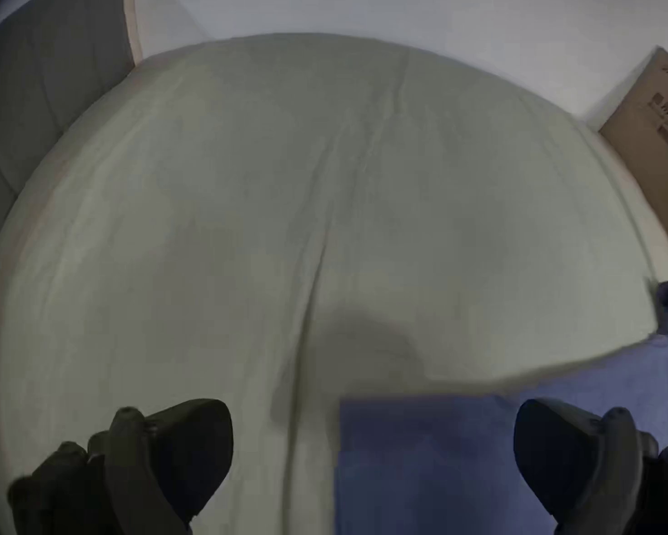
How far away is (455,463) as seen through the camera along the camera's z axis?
102 mm

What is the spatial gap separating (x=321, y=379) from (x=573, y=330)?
0.20 meters

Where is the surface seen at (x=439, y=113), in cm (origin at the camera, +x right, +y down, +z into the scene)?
(12.7, -20.1, 27.4)

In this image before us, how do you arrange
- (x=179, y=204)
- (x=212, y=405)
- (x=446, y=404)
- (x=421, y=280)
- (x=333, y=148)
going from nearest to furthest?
1. (x=212, y=405)
2. (x=446, y=404)
3. (x=421, y=280)
4. (x=179, y=204)
5. (x=333, y=148)

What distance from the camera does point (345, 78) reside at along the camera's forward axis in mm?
302

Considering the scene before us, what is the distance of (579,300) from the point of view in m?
0.16

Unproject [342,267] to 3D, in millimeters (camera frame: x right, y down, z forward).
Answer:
(5, 0, 158)

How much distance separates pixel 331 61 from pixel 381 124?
0.714 ft

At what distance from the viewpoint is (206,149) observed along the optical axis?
209 millimetres

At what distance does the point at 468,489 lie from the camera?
9.2 centimetres

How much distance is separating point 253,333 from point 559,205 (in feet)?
1.08

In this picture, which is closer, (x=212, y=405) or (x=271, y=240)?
(x=212, y=405)

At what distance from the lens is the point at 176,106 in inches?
10.11

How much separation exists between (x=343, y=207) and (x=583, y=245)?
262 mm

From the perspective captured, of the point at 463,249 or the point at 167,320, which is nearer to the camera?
the point at 167,320

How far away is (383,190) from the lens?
0.19 m

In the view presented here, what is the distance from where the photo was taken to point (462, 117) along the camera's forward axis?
280mm

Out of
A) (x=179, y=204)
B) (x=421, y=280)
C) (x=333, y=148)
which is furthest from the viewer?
(x=333, y=148)

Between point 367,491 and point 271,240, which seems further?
point 271,240

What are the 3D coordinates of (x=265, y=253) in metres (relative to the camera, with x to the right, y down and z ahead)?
(-0.043, -0.009, 0.160)

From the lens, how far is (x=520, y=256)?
0.563 ft

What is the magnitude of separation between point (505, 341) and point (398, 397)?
8.2 cm

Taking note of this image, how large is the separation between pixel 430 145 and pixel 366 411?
0.24 metres
